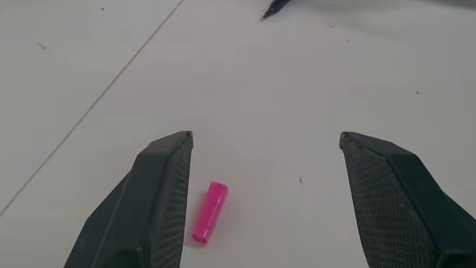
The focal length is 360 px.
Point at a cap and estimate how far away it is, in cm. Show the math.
Position in the image: (209, 212)
Opposite edges: (197, 241), (221, 183)
Apparent size = sqrt((221 - 197)**2 + (241 - 183)**2) = 63 px
True size ~ 3.4 cm
Distance = focal length * true size / apparent size = 360 * 3.4 / 63 = 19.4 cm
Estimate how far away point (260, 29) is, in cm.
31.4
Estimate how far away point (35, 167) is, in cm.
21.6
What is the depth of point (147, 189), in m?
0.069
